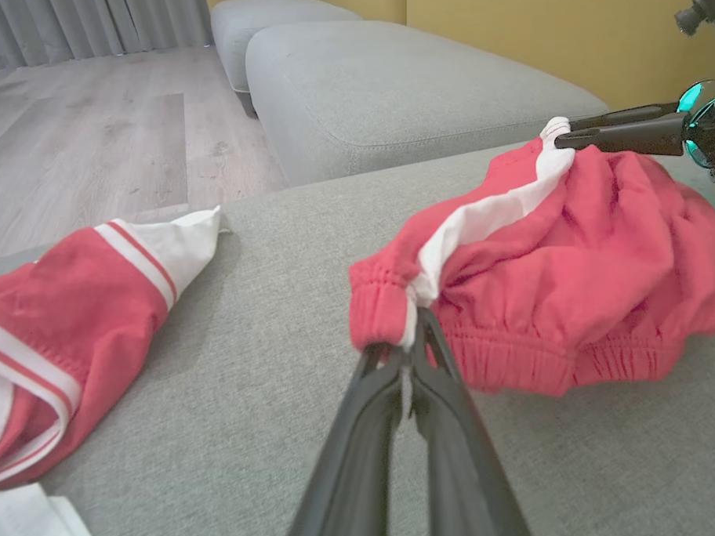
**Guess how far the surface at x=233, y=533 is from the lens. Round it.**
14 cm

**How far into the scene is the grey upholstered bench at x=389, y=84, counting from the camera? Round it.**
68 cm

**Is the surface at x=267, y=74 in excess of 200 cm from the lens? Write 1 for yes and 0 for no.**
0

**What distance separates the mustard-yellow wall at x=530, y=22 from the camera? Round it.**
87 cm

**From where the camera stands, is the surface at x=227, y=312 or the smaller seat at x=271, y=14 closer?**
the surface at x=227, y=312

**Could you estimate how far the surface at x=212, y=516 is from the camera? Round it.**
15 cm

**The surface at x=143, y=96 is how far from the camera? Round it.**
201 cm

